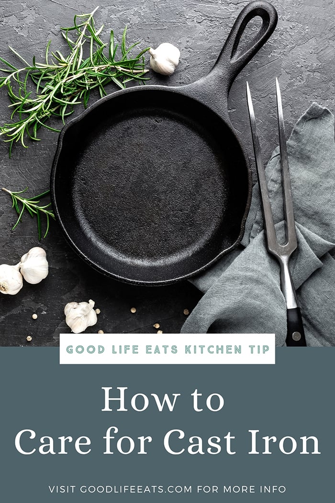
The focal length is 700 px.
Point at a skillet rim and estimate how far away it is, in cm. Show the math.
Position in the image: (99, 103)
Endpoints: (148, 285), (149, 85)
Span in the image = sqrt((149 - 148)**2 + (285 - 85)**2) = 200 px
True span ~ 24.0 cm
Distance = focal length * true span / span in the image = 700 * 24.0 / 200 = 84.0 cm
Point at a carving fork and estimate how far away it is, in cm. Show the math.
Position in the image: (288, 221)
Endpoints: (246, 82), (296, 344)
Span in the image = sqrt((296 - 246)**2 + (344 - 82)**2) = 267 px
True span ~ 31.9 cm
Distance = focal length * true span / span in the image = 700 * 31.9 / 267 = 83.6 cm
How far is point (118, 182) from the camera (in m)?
0.880
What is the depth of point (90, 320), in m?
0.873
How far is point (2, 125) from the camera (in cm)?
87.6
